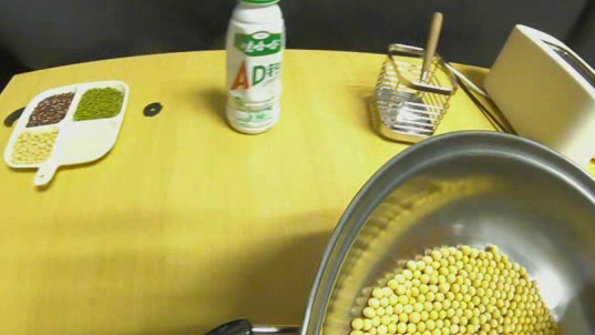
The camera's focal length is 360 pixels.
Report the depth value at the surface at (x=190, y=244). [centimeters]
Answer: 31.4 cm
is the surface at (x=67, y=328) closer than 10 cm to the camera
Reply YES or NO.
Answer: NO
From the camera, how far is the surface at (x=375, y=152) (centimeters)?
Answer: 43.1 cm
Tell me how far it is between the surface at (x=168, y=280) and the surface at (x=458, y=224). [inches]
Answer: 9.6 in
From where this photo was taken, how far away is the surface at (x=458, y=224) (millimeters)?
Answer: 227 mm
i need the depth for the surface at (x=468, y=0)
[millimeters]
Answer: 577 mm
